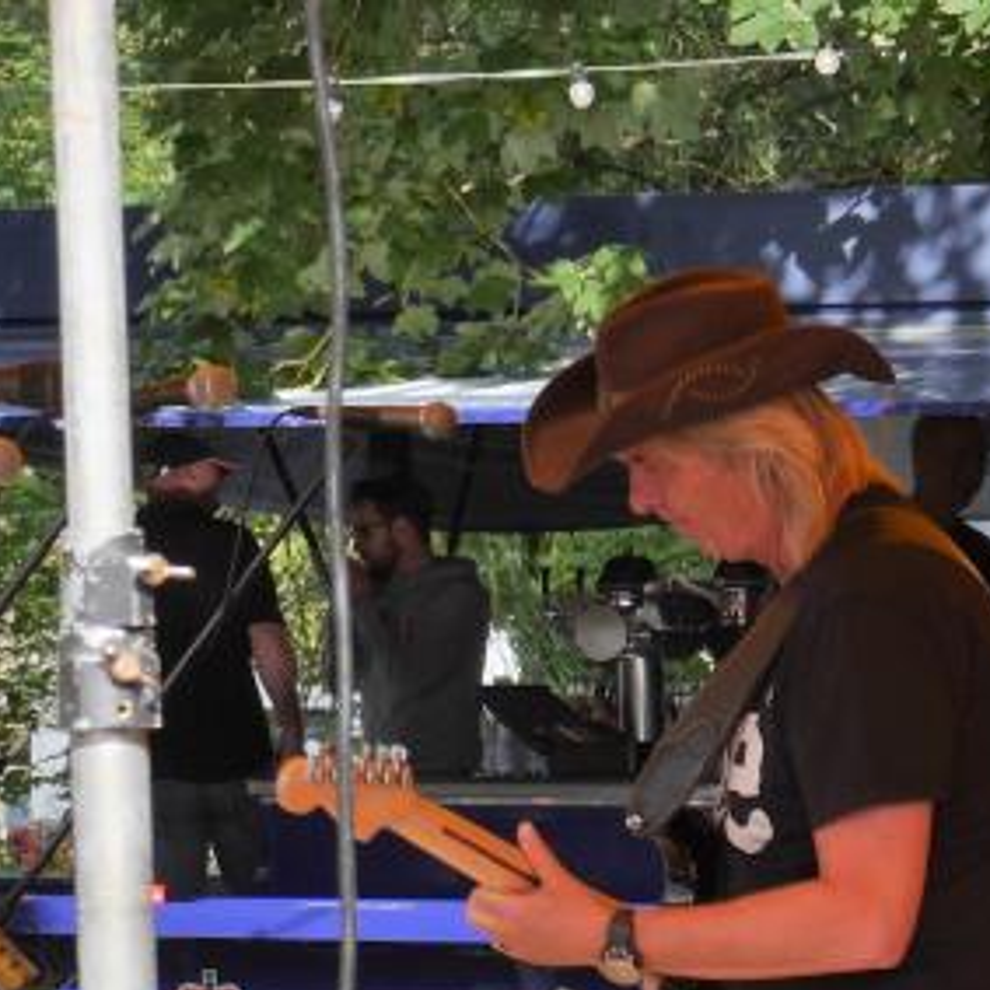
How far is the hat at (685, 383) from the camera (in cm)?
630.0
